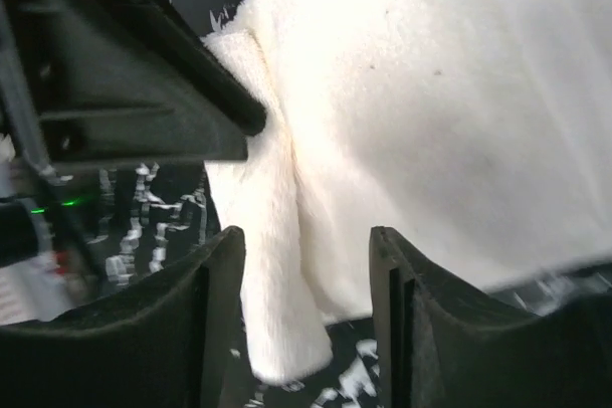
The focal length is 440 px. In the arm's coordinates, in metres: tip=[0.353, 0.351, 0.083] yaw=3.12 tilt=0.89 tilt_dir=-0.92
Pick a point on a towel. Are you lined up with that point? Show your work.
Towel: at (502, 120)
Spot straight below the gripper: (384, 201)
Gap right in the image ≈ 0.047 m
Gap up in the image ≈ 0.038 m
Image right, in the arm's axes = (cos(yaw), sin(yaw)) = (cos(3.12), sin(3.12)) = (-1.000, 0.022)
Image up, in the arm's axes = (-sin(yaw), cos(yaw)) = (-0.022, -1.000)
Move = gap right * image right + gap up * image up = 0.047 * (-1.000, 0.022) + 0.038 * (-0.022, -1.000) = (-0.048, -0.037) m
Goal = tip + move = (0.353, 0.351) + (-0.048, -0.037) = (0.305, 0.314) m
Distance to move = sqrt((-0.048)^2 + (-0.037)^2) = 0.061 m
Lined up (within 0.02 m)? 0.061 >= 0.02, so no
